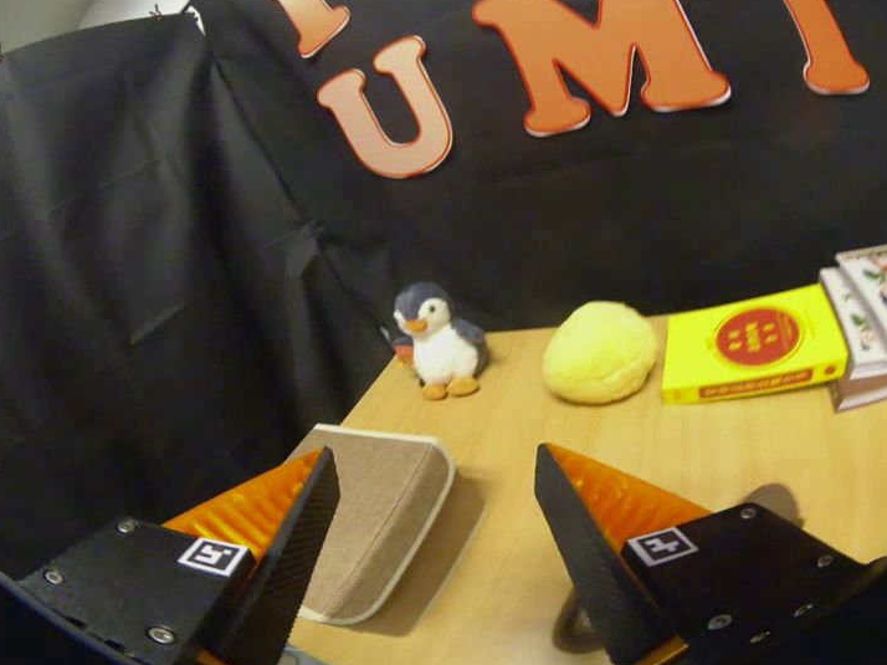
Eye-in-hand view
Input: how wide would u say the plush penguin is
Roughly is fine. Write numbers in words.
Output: Five inches.
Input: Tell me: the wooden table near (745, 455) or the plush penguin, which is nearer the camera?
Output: The wooden table.
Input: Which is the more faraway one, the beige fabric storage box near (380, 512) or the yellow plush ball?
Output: The yellow plush ball.
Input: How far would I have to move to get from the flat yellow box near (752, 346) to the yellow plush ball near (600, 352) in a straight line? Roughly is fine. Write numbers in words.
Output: Nine inches.
